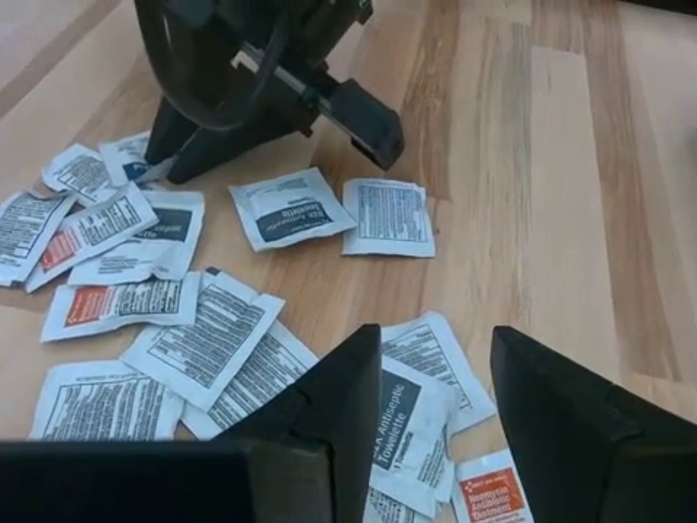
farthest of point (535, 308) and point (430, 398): Point (535, 308).
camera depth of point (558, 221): 26 cm.
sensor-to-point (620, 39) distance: 38 cm.
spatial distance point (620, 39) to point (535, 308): 29 cm.
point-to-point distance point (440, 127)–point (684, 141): 18 cm.
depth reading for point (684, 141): 31 cm.
